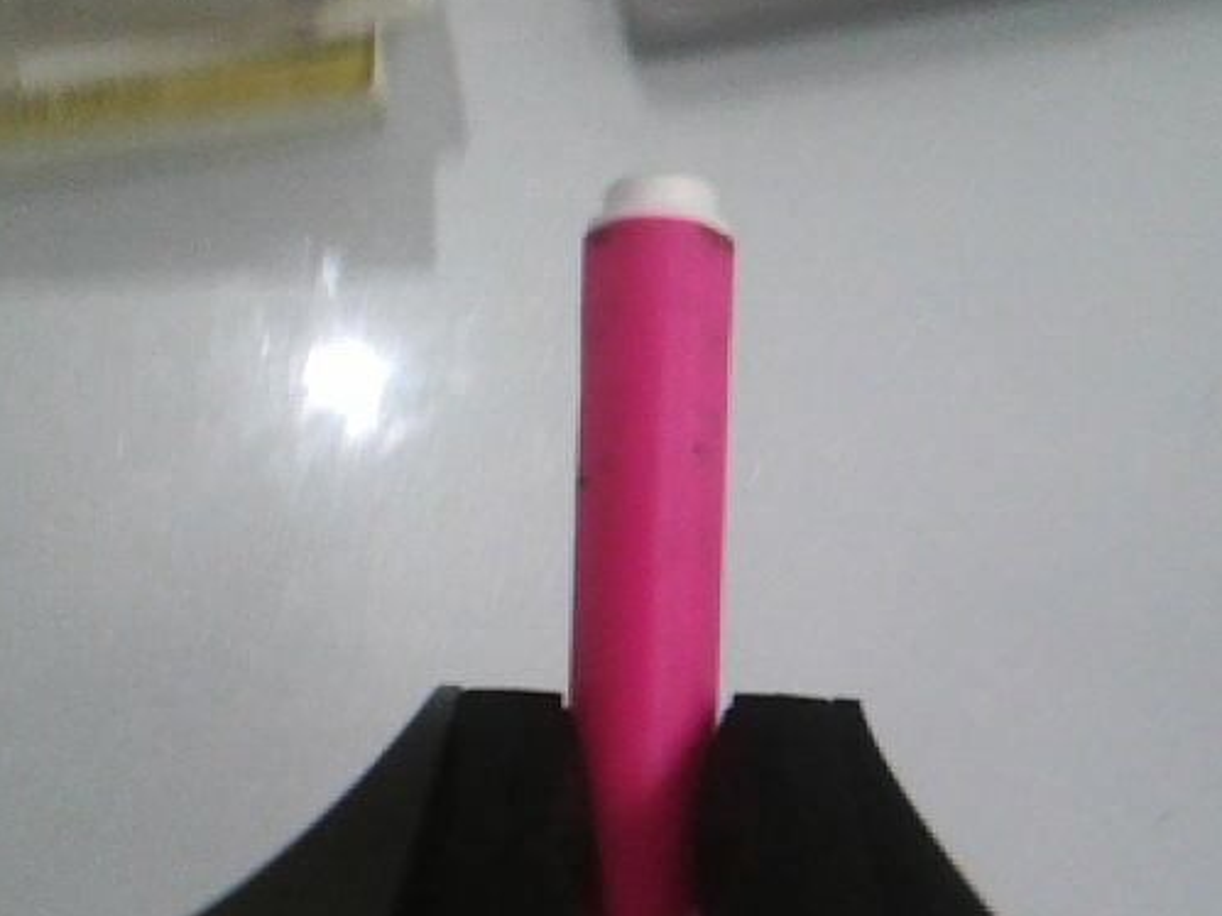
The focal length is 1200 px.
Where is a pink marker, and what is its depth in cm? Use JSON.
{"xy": [659, 251], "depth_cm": 10.9}
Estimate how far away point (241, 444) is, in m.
0.278
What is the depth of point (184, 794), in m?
0.256
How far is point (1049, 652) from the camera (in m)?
0.273
